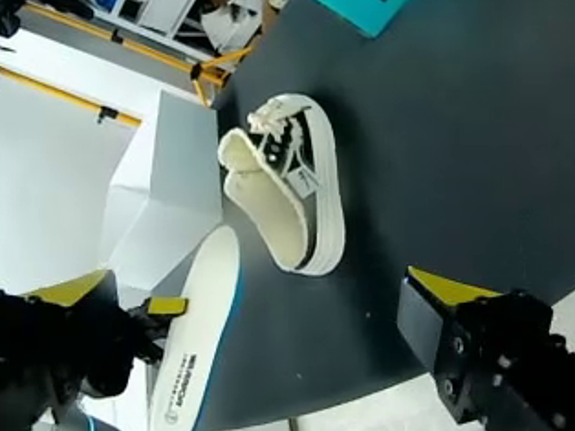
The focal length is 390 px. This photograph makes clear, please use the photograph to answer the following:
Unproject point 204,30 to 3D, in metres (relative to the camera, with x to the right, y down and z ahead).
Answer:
(-0.611, -1.346, 2.548)

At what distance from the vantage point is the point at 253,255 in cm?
57.3

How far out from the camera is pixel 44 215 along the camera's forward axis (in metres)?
1.60

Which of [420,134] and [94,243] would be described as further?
[94,243]

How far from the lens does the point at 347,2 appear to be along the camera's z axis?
1.320 ft

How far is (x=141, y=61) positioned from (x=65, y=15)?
62.1 centimetres

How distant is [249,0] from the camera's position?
7.339 feet

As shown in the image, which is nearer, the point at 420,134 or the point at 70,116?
the point at 420,134

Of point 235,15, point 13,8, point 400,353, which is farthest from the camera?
point 235,15

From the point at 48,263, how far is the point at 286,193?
1575 mm

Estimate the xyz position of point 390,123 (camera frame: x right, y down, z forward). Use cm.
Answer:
(11.5, -9.8, 40.6)

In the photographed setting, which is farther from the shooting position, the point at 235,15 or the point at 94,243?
the point at 235,15

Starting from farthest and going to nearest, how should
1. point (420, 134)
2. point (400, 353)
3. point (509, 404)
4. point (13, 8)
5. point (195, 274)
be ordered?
point (13, 8) > point (195, 274) > point (420, 134) > point (400, 353) > point (509, 404)

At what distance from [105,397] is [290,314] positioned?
24.3cm

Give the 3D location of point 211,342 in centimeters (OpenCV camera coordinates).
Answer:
(-6.5, 11.5, 32.7)

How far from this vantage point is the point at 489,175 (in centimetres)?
29.7

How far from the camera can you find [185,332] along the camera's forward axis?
0.35 meters

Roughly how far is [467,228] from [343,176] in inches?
7.11

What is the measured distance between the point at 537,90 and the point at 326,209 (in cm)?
25.1

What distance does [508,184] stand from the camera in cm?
28.2

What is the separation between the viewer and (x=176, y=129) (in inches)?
28.42

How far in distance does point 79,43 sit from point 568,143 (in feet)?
8.33

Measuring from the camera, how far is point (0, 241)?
4.594ft
